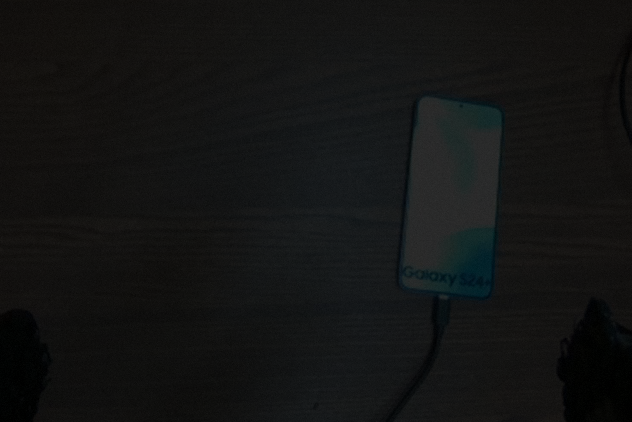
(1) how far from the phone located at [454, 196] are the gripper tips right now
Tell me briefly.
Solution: 36.9cm from the fingertips.
